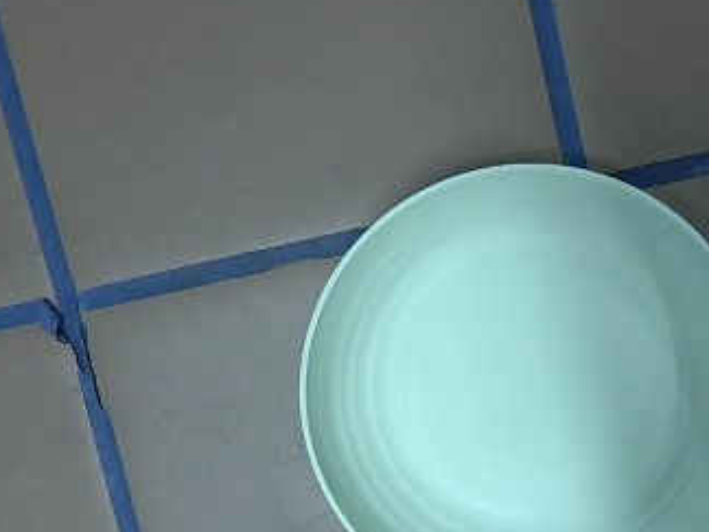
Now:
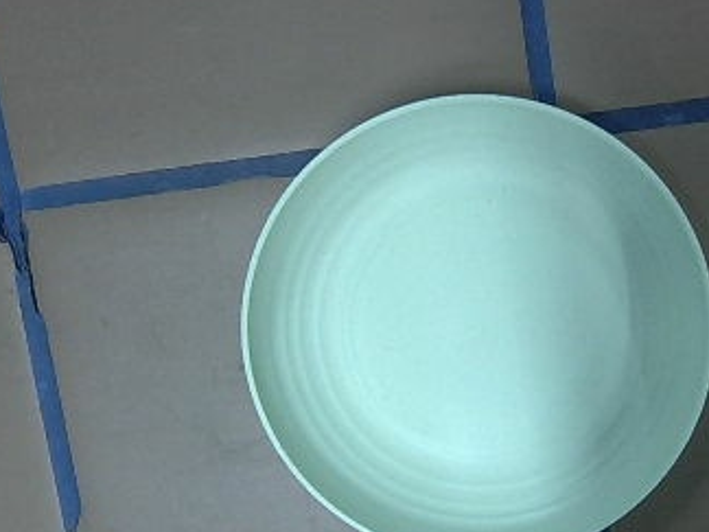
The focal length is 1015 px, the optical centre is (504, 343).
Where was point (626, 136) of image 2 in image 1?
[657, 190]
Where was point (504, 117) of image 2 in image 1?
[537, 183]
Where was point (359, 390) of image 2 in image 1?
[418, 458]
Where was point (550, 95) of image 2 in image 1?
[579, 157]
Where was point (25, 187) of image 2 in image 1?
[81, 288]
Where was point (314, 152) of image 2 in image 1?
[358, 232]
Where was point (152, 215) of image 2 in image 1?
[205, 305]
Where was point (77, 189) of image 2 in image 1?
[132, 286]
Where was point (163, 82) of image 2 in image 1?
[206, 177]
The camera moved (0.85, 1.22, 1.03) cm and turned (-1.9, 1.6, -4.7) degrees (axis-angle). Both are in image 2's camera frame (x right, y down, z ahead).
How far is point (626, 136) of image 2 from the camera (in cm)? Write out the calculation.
In image 1: (657, 190)
Lens distortion: small
Corrected for the turn = (657, 190) rotated by (1.9, -1.6, 4.7) degrees = (642, 168)
Parallax in y = 168 - 136 = 32 px
Pixels from centre = 168 - 343 = -175 px
Depth = (focal length * move down - pixels from centre * move ahead) / parallax = (1015 * 1.22 - (-175) * 1.03) / 32 = (1238.3 - (-180.25)) / 32 = 1418.55 / 32 = 44.3 cm
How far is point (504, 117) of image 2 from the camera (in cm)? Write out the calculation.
In image 1: (537, 183)
Lens distortion: small
Corrected for the turn = (537, 183) rotated by (1.9, -1.6, 4.7) degrees = (523, 151)
Parallax in y = 151 - 117 = 34 px
Pixels from centre = 151 - 343 = -192 px
Depth = (focal length * move down - pixels from centre * move ahead) / parallax = (1015 * 1.22 - (-192) * 1.03) / 34 = (1238.3 - (-197.76)) / 34 = 1436.06 / 34 = 42.2 cm
